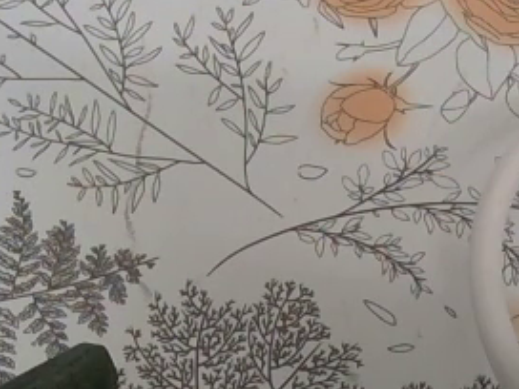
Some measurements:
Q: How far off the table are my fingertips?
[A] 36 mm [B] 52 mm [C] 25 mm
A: C
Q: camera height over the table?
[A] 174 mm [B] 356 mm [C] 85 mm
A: A
